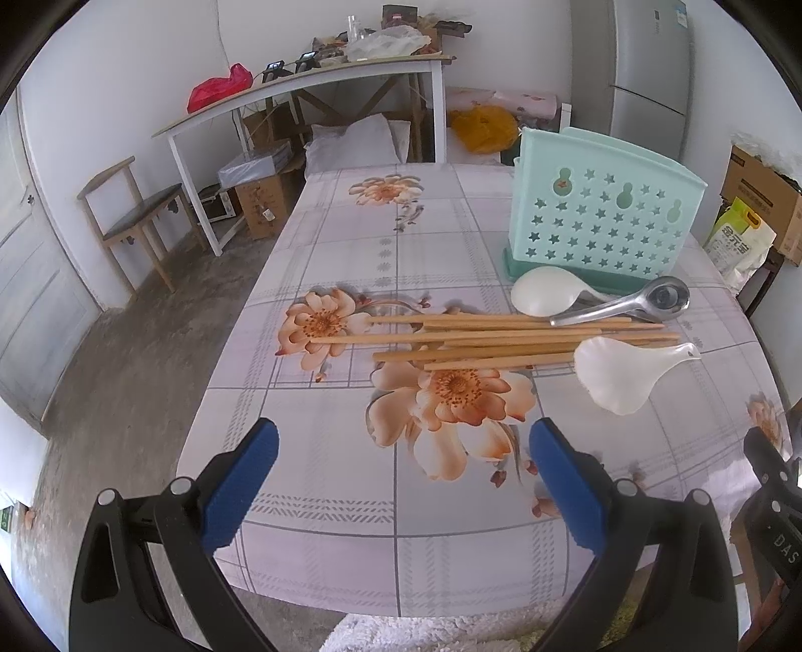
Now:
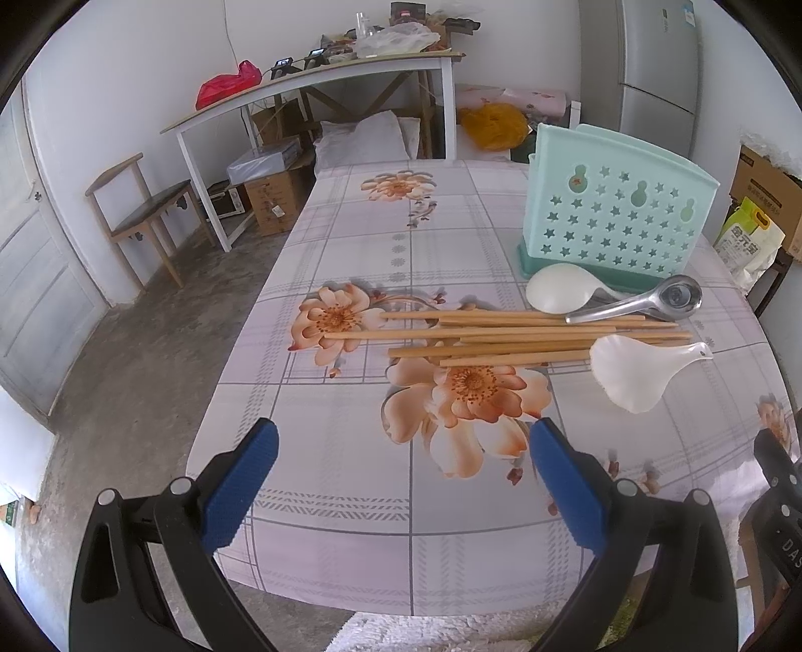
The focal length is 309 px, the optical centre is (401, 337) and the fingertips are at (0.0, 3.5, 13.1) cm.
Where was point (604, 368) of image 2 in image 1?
[589, 370]
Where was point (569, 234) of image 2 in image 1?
[554, 237]
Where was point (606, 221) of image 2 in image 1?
[591, 224]
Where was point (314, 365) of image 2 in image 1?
[300, 369]
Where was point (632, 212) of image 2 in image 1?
[618, 214]
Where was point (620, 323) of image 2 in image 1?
[605, 325]
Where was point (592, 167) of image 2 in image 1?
[577, 170]
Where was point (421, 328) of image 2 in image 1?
[406, 332]
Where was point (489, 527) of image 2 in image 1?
[473, 529]
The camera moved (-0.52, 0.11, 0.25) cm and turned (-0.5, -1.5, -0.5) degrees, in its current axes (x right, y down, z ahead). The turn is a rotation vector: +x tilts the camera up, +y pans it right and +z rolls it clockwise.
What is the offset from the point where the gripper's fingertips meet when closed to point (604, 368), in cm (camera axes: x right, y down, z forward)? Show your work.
Match in image 1: (589, 370)
Lens distortion: too large to triangulate
Estimated depth: about 18.1 cm
Right of the camera: about 14.2 cm
Down from the camera: about 2.2 cm
From the fingertips = (right, down, depth) - fingertips = (14.2, 2.2, 18.1) - (0.0, 3.5, 13.1) = (14.2, -1.3, 5.0) cm
Between the fingers? no
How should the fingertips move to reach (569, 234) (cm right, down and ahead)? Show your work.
Match in image 1: (554, 237)
Lens distortion: too large to triangulate
Estimated depth: about 22.9 cm
Right of the camera: about 14.6 cm
Down from the camera: about -8.9 cm
From the fingertips = (right, down, depth) - fingertips = (14.6, -8.9, 22.9) - (0.0, 3.5, 13.1) = (14.6, -12.4, 9.8) cm
Between the fingers? no
